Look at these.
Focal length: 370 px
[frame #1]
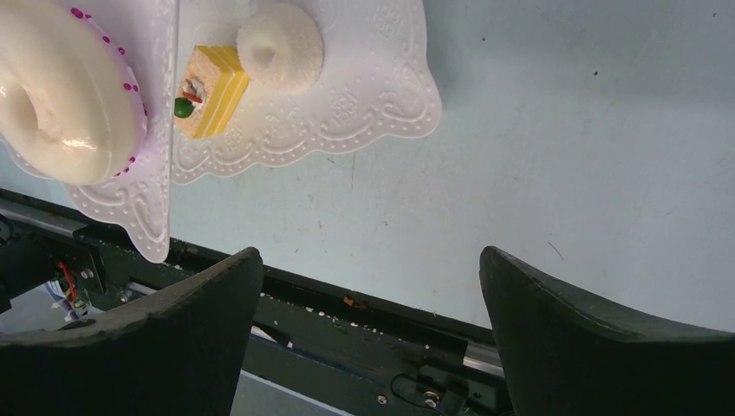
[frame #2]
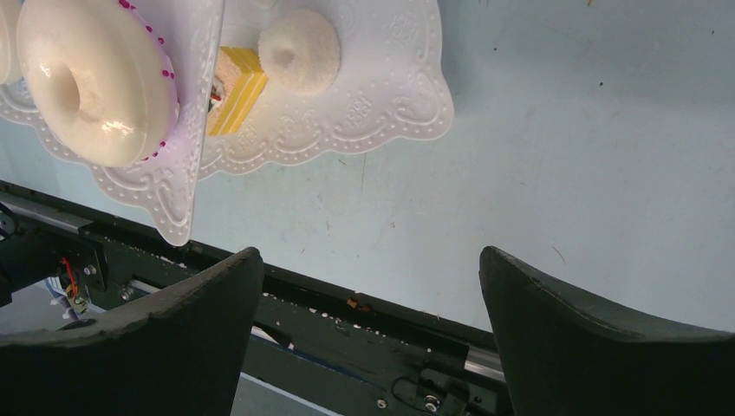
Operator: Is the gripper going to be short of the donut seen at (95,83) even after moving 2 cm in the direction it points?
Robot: yes
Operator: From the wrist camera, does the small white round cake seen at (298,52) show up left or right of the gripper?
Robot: left
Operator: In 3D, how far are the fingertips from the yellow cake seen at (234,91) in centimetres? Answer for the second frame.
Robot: 18.4 cm
